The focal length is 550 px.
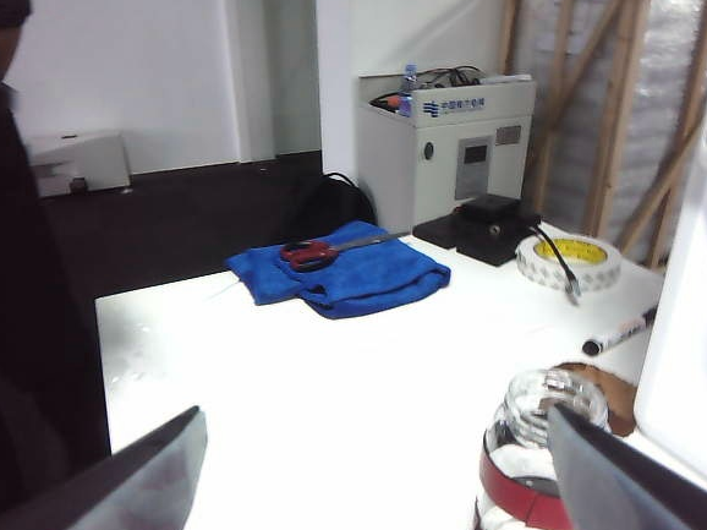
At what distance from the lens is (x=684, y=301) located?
1.261ft

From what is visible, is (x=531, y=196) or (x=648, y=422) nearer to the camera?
(x=648, y=422)

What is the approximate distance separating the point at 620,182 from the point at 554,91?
419mm

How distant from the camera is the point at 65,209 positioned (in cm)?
319.2

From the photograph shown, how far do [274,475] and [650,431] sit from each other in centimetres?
28.5

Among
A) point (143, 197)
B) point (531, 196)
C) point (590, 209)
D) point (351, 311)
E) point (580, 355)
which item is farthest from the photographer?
point (143, 197)

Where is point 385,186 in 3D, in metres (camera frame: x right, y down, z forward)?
(0.119, -0.286, 2.031)

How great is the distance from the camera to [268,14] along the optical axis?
12.034 ft

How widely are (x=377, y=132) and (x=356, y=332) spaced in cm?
154.4

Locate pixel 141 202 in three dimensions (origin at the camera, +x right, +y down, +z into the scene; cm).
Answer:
(-122.8, -36.1, 326.6)

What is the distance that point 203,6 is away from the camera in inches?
137.24

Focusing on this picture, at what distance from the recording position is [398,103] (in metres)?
1.95

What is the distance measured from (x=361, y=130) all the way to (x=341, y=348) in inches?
66.53

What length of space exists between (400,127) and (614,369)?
4.769 ft

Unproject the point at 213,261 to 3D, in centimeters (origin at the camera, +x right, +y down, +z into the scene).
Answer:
(-63.8, -1.6, 255.2)

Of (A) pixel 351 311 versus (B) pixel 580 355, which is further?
(A) pixel 351 311

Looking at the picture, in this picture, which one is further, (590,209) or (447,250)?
(590,209)

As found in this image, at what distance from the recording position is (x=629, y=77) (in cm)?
180.8

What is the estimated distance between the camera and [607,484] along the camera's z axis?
84 millimetres

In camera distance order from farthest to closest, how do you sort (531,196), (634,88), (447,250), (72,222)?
1. (72,222)
2. (531,196)
3. (634,88)
4. (447,250)

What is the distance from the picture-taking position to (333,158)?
239.0cm

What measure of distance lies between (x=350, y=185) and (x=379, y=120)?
0.27m

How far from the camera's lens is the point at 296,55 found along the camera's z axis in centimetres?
385.1
